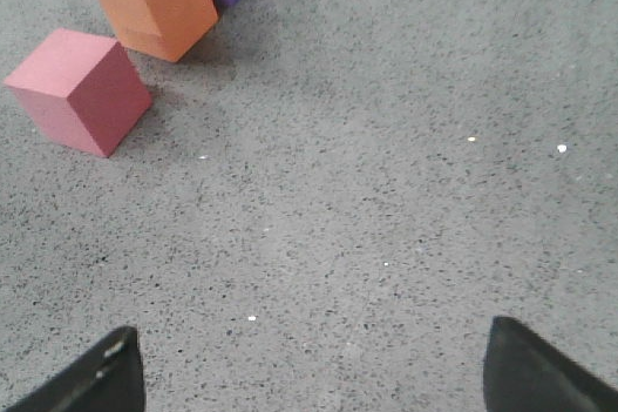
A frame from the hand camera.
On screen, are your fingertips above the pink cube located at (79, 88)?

No.

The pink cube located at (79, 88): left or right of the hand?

Left.

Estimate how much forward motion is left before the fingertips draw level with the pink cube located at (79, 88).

0.282 meters.

